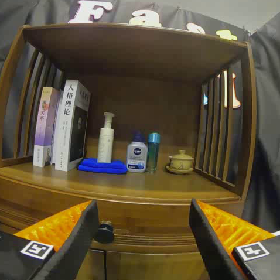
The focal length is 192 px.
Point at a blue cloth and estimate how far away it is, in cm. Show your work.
Location: (102, 166)
Endpoints: (79, 164), (127, 168)
Size in pixels = √((127 - 79)² + (168 - 164)²) = 48 px
Real size ≈ 13.4 cm
Depth = focal length × real size / size in pixels = 192 × 13.4 / 48 = 53.6 cm
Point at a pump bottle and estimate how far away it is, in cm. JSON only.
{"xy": [106, 138], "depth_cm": 56.9}
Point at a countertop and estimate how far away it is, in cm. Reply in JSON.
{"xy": [121, 187], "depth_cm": 38.2}
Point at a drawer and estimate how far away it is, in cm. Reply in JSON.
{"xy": [144, 213], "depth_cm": 31.0}
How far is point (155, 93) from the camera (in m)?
0.71
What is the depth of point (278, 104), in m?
1.05
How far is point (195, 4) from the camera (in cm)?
157.1
